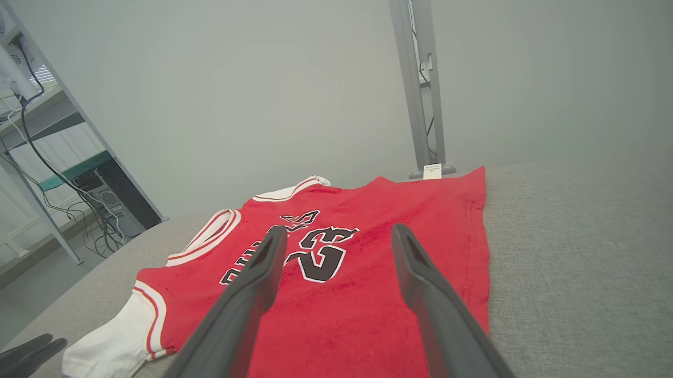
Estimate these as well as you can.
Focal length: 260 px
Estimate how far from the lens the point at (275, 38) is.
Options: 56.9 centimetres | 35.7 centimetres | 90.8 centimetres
56.9 centimetres

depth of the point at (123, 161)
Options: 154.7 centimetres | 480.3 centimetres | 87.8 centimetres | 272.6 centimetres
87.8 centimetres

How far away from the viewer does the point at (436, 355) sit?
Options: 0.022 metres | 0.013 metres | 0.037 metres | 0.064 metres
0.064 metres

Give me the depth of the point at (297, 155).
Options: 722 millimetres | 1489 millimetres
722 millimetres

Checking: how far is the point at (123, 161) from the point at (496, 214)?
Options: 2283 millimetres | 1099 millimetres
1099 millimetres

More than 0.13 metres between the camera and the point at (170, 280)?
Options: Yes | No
Yes

